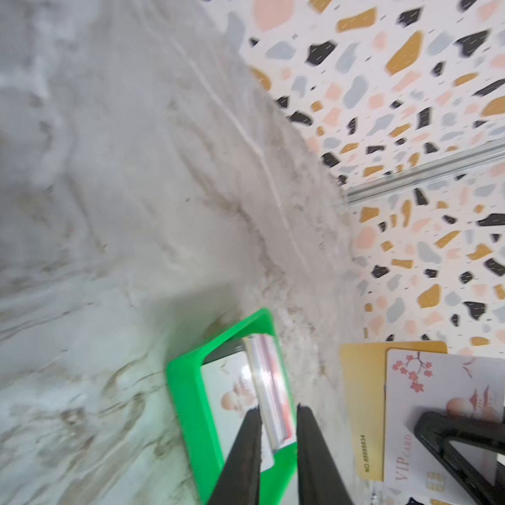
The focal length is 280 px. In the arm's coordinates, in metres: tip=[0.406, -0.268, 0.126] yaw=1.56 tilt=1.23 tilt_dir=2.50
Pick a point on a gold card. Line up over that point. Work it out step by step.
Gold card: at (364, 394)
Spot straight below the gripper: (86, 418)
Error right in the image ≈ 0.083 m
Error up in the image ≈ 0.010 m
Image right, in the arm's axes = (cos(yaw), sin(yaw)) = (cos(1.56), sin(1.56)) = (0.011, 1.000)
Image up, in the arm's axes = (-sin(yaw), cos(yaw)) = (-1.000, 0.011)
Move = error right * image right + error up * image up = 0.083 * (0.011, 1.000) + 0.010 * (-1.000, 0.011) = (-0.009, 0.083) m
New position = tip + move = (0.406, -0.268) + (-0.009, 0.083) = (0.397, -0.185) m
Distance to move = sqrt((-0.009)^2 + 0.083^2) = 0.083 m
Lined up already (within 0.02 m)? 0.083 >= 0.02, so no
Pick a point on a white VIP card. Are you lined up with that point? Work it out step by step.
White VIP card: at (444, 394)
Spot straight below the gripper: (86, 418)
Error right in the image ≈ 0.085 m
Error up in the image ≈ 0.010 m
Image right, in the arm's axes = (cos(yaw), sin(yaw)) = (cos(1.56), sin(1.56)) = (0.011, 1.000)
Image up, in the arm's axes = (-sin(yaw), cos(yaw)) = (-1.000, 0.011)
Move = error right * image right + error up * image up = 0.085 * (0.011, 1.000) + 0.010 * (-1.000, 0.011) = (-0.009, 0.085) m
New position = tip + move = (0.406, -0.268) + (-0.009, 0.085) = (0.397, -0.183) m
Distance to move = sqrt((-0.009)^2 + 0.085^2) = 0.085 m
Lined up (within 0.02 m)? 0.085 >= 0.02, so no
